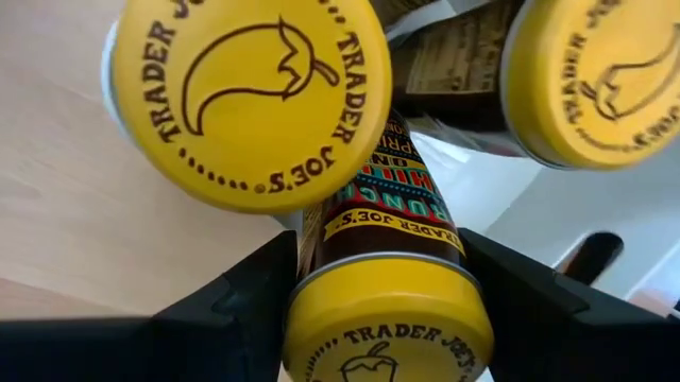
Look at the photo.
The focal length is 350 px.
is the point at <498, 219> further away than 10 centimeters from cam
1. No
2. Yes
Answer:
2
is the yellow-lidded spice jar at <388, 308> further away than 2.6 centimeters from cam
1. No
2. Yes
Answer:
2
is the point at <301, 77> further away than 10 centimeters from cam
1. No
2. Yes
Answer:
1
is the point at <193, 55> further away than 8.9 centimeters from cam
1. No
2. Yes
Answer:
1
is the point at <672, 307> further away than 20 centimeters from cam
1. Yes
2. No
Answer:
1
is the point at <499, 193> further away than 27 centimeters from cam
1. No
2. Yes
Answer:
1
